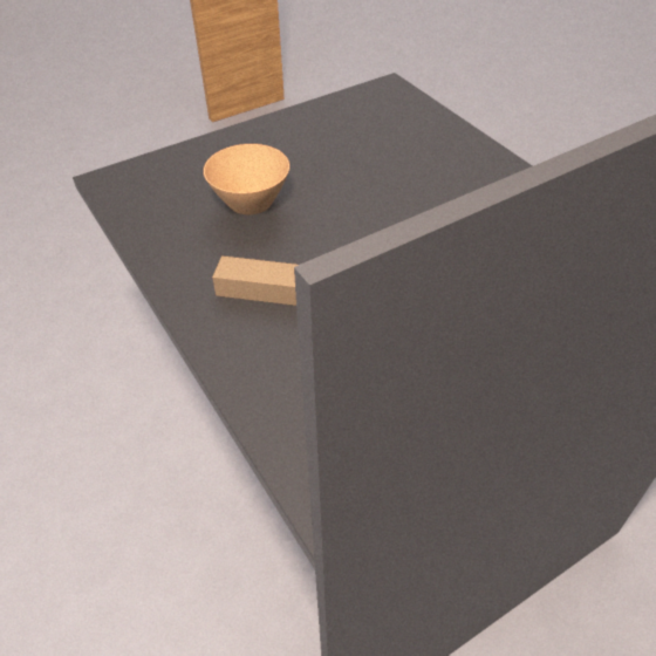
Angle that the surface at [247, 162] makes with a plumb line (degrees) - 26 deg
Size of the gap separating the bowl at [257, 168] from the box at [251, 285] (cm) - 14 cm
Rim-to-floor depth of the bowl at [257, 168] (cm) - 8 cm
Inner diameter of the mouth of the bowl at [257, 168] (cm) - 16 cm
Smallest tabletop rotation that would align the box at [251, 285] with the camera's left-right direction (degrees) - 10 deg
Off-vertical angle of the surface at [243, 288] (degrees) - 0 deg
